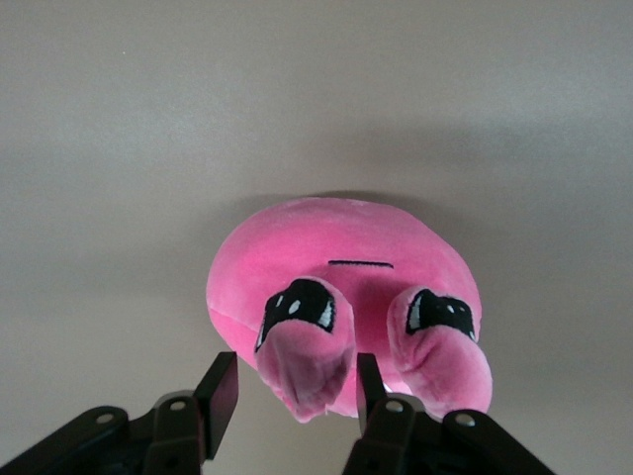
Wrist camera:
1. Which one is closer to the lens, the pink toy at column 336, row 257 or pixel column 94, row 193, in this image?
The pink toy at column 336, row 257.
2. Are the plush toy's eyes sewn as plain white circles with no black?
No, they are black with white marks.
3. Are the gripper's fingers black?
Yes, they are black.
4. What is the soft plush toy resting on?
A plain grey surface.
